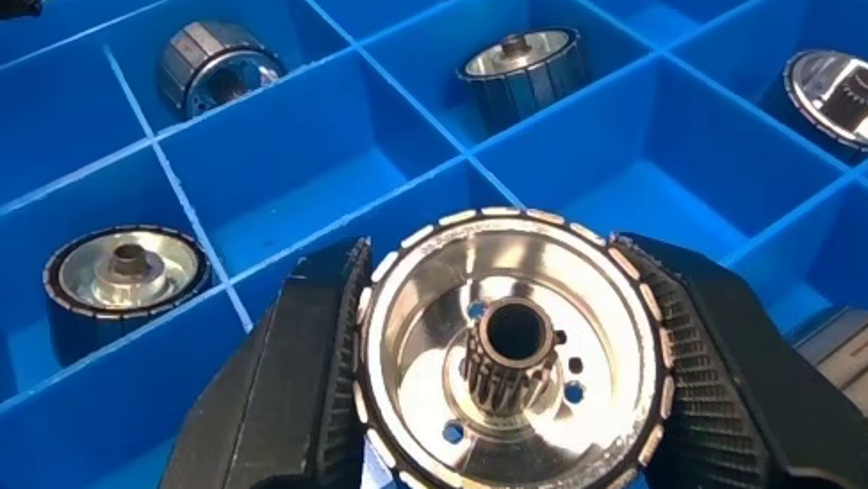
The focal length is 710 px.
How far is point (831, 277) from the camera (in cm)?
14.8
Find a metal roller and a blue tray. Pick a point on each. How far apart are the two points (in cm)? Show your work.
Metal roller: at (517, 386), depth ≈ 7.4 cm
Blue tray: at (688, 36), depth ≈ 17.1 cm
Difference in the image plane ≈ 8.0 cm
Depth difference = 17.1 - 7.4 = 9.7 cm
Total distance = √(difference in the image plane² + depth difference²) = √(8.0² + 9.7²) = 12.6 cm
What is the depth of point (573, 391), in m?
0.079
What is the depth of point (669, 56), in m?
0.166
